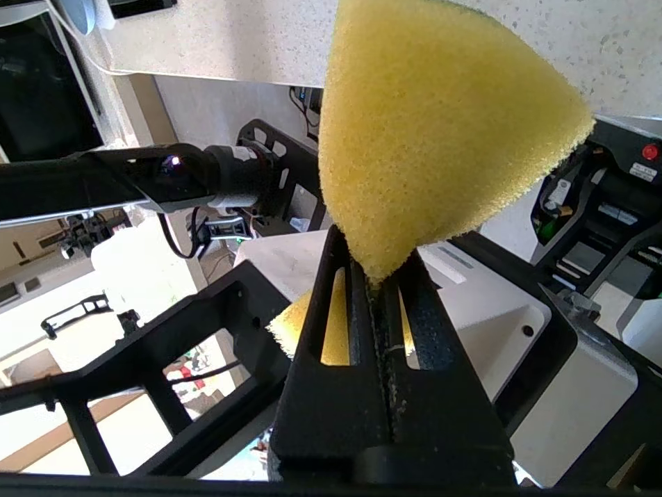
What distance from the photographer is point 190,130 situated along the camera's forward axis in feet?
10.407

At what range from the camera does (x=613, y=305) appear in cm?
107.4

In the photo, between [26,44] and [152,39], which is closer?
[152,39]

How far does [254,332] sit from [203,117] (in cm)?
295.1

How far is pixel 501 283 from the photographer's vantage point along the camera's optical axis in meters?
0.425

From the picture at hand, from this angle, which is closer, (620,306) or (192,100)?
(620,306)

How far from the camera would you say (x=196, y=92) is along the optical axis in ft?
9.697

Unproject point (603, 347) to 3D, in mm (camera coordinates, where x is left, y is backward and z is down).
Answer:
(-229, -374, 84)

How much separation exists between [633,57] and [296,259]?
0.802ft

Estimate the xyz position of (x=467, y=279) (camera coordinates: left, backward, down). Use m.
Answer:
(-0.125, -0.409, 0.029)

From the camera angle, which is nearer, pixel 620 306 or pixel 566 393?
pixel 566 393

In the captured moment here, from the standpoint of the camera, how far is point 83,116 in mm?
1320

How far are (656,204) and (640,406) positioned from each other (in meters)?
0.697

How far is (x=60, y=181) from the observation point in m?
0.464

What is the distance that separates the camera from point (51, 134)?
4.205 ft

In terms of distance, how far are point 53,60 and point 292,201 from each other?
1.052 metres

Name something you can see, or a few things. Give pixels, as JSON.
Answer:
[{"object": "sponge", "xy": [434, 131]}]

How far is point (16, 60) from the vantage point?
3.913 feet
